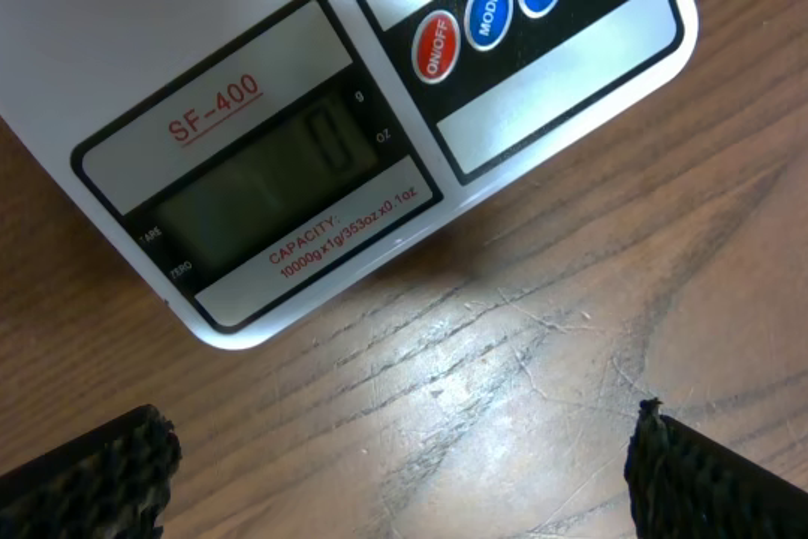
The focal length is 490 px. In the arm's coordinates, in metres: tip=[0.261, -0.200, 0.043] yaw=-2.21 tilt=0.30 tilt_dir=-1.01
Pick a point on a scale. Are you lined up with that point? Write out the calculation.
Scale: pixel (270, 135)
Going straight down, the gripper lands at: (383, 348)
Error right in the image ≈ -0.028 m
Error up in the image ≈ 0.060 m
Image right, in the arm's axes = (cos(yaw), sin(yaw)) = (cos(-2.21), sin(-2.21)) = (-0.597, -0.803)
Image up, in the arm's axes = (-sin(yaw), cos(yaw)) = (0.803, -0.597)
Move = error right × image right + error up × image up = -0.028 × (-0.597, -0.803) + 0.060 × (0.803, -0.597) = (0.065, -0.013) m
Goal = tip + move = (0.261, -0.200) + (0.065, -0.013) = (0.326, -0.213) m
Length of the move = √(0.065² + (-0.013)²) = 0.066 m
Lined up (within 0.02 m)? 0.066 ≥ 0.02, so no
